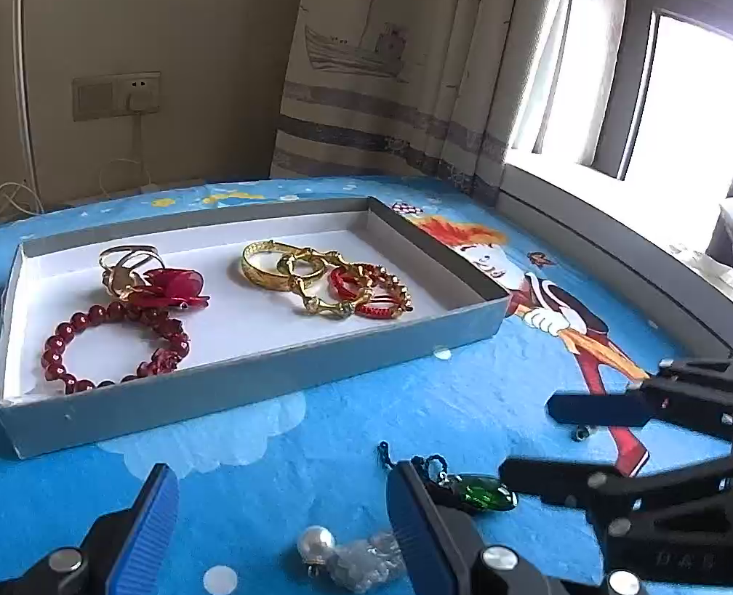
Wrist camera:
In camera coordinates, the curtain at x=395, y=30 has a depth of 0.636 m.
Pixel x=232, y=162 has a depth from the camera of 0.930 m.
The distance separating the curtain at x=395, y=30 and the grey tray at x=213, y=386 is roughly 0.666 m.
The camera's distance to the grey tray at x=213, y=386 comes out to 0.183 m.
